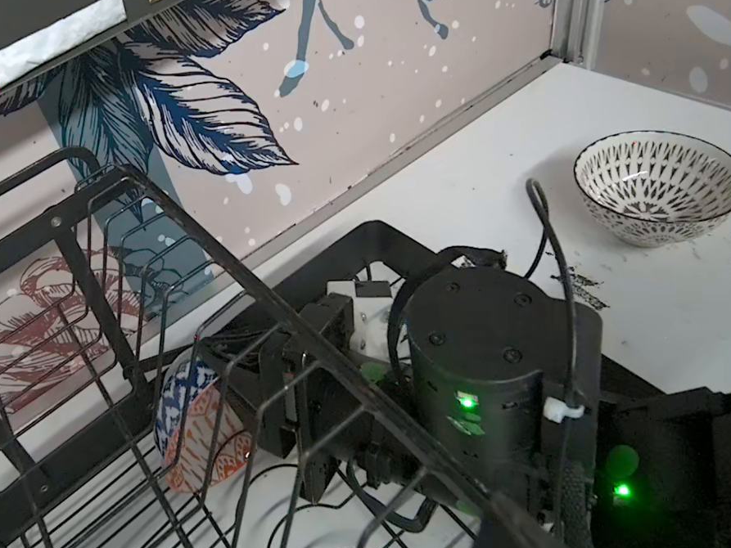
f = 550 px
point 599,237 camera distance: 58.5 cm
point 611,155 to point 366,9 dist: 26.7 cm
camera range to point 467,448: 26.2 cm
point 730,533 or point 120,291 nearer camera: point 730,533
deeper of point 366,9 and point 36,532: point 366,9
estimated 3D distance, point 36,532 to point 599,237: 53.8 cm
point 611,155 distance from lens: 58.7 cm
